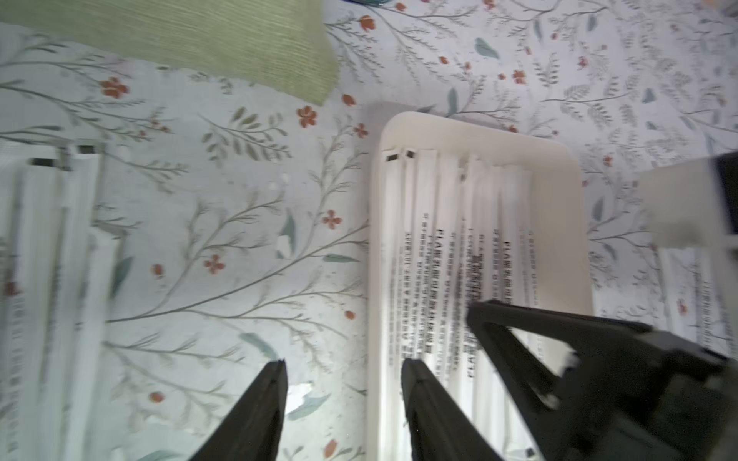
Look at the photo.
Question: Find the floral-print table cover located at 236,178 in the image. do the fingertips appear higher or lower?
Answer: lower

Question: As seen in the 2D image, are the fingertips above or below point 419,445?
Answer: above

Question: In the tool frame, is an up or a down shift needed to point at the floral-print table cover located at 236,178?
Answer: up

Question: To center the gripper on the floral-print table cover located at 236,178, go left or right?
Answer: left

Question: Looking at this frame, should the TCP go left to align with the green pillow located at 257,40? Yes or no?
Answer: yes

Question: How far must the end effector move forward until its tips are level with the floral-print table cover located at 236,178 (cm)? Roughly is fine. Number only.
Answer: 11

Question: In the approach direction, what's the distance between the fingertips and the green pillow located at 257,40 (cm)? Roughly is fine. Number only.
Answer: 9

